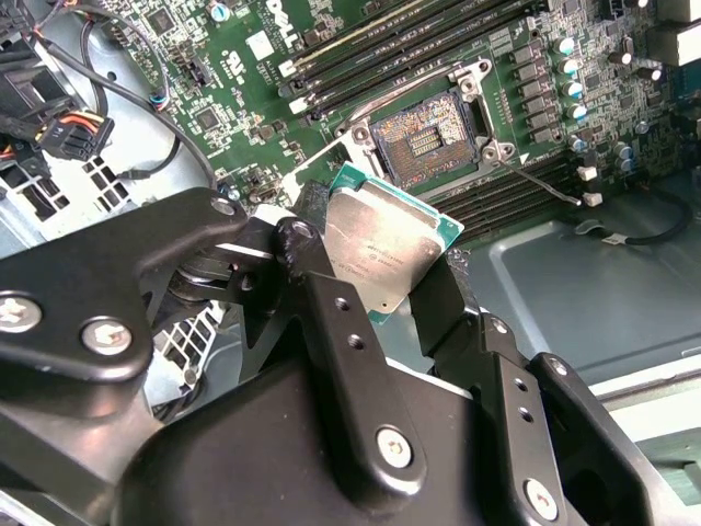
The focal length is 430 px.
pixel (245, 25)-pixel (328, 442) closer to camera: Pixel (328, 442).
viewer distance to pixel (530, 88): 0.260 meters.
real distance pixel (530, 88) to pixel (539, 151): 0.043 meters.
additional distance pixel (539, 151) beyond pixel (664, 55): 0.046 meters.
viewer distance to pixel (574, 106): 0.265 meters.
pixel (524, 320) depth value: 0.251 meters.
